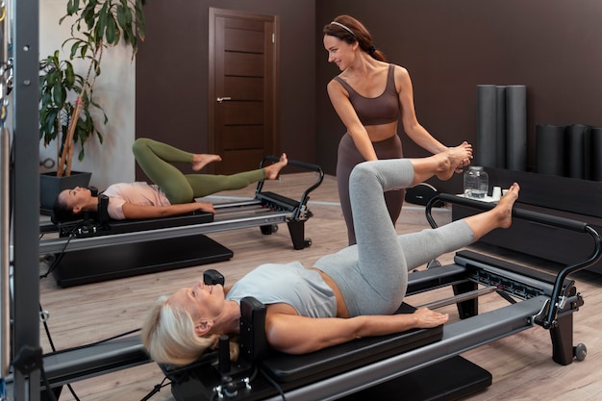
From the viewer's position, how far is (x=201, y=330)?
152 cm

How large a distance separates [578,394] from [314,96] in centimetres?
517

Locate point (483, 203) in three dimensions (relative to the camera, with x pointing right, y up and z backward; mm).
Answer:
(726, -11, -2293)

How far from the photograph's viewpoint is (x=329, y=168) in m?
6.49

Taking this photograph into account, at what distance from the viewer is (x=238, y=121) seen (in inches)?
242

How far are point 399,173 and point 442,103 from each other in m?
3.42

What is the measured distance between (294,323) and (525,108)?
3065mm

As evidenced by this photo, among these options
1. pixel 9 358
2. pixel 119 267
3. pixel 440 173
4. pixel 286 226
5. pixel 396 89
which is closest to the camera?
pixel 9 358

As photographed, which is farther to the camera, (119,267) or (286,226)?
(286,226)

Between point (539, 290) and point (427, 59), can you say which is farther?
point (427, 59)

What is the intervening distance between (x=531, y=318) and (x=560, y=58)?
8.50 ft

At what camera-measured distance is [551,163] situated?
3609 mm

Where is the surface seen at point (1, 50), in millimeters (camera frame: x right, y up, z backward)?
(-570, 285, -1096)

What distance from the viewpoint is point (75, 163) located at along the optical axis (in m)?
5.32

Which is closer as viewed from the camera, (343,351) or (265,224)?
(343,351)

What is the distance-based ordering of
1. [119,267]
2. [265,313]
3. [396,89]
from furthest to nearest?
[119,267], [396,89], [265,313]

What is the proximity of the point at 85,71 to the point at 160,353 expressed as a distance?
430cm

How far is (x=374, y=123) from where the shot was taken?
2352 millimetres

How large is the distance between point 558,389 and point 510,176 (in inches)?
80.2

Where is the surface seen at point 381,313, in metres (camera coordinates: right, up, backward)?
(0.25, -0.35, -1.78)

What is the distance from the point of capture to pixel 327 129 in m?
6.52

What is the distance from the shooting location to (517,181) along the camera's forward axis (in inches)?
147

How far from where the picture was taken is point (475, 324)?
1.86 metres
